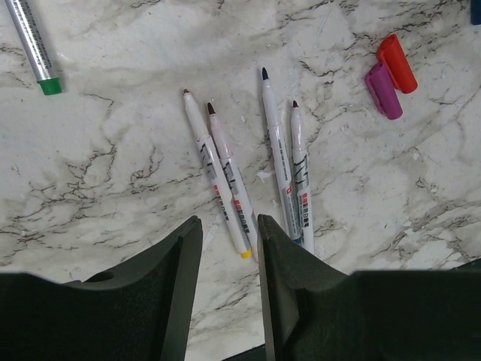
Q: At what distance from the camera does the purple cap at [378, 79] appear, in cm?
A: 19.6 cm from the camera.
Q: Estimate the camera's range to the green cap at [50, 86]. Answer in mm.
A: Maybe 151 mm.
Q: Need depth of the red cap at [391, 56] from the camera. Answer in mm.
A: Around 192 mm.
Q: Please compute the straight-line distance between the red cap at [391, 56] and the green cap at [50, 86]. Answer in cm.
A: roughly 20.4 cm
